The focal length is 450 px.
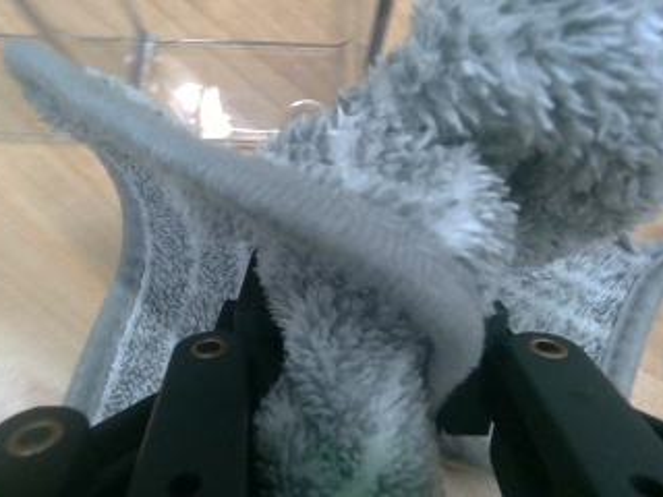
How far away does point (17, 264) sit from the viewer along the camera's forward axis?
0.14 meters

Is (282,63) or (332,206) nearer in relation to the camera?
(332,206)

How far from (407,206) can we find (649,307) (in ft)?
0.35

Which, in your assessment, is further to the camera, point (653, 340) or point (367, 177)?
point (653, 340)

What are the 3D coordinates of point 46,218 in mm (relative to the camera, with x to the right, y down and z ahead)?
(-96, -10, 146)

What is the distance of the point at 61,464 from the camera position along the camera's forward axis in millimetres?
50

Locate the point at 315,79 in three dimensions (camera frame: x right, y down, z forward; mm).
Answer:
(-6, -62, 166)

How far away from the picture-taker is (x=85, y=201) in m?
0.15

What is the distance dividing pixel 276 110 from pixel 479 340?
0.388 ft

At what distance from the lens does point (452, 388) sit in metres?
0.08

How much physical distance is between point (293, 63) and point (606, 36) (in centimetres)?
12.3

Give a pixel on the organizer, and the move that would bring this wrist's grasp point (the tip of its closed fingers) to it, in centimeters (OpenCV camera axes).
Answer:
[185, 71], offset (-5.8, -7.2, 5.1)

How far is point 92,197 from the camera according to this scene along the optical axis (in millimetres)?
149

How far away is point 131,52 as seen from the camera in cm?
16.5

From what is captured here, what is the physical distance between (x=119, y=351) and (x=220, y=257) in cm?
3.7

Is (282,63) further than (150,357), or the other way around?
(282,63)

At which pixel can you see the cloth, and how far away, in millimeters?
(496, 135), 70 millimeters

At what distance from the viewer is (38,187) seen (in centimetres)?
14.9

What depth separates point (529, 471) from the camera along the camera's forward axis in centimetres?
6.2
